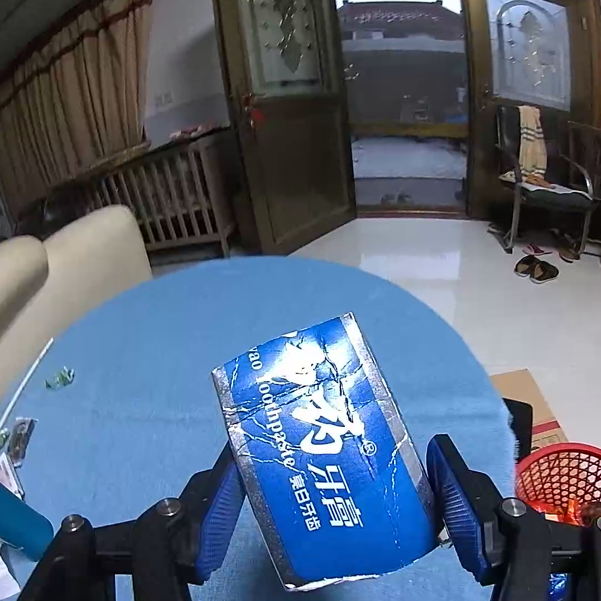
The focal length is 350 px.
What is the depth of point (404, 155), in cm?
252.8
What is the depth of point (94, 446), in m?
0.387
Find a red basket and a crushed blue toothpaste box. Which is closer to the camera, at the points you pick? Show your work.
Red basket: at (556, 474), depth ~ 39.6 cm
Crushed blue toothpaste box: at (332, 474), depth ~ 10.4 cm
Depths: 10.4 < 39.6
Closer: crushed blue toothpaste box
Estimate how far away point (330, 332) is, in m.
0.133
